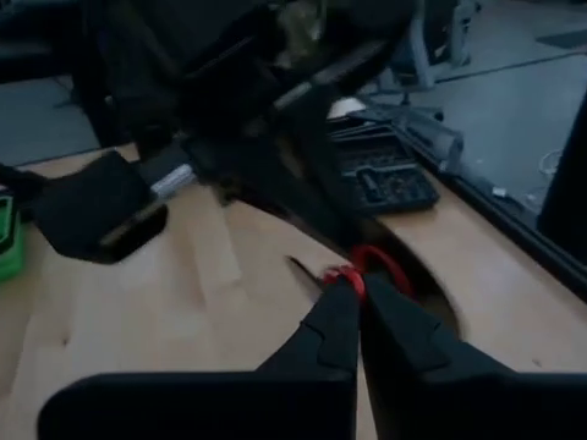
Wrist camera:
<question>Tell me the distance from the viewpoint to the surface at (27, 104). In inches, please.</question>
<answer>The depth of the surface at (27, 104) is 127.4 inches.</answer>
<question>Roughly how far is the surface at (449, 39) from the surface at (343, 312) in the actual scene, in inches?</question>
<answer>As the crow flies, the surface at (449, 39) to the surface at (343, 312) is 84.1 inches.</answer>
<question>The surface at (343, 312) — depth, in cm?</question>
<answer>The z-distance from the camera to the surface at (343, 312) is 7.8 centimetres.</answer>
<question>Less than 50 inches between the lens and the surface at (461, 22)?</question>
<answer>Nope</answer>
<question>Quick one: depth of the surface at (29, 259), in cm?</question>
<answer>The surface at (29, 259) sits 49.5 centimetres from the camera.</answer>
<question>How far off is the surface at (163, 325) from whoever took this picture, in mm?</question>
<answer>Relative to the camera, the surface at (163, 325) sits at a depth of 395 millimetres.</answer>
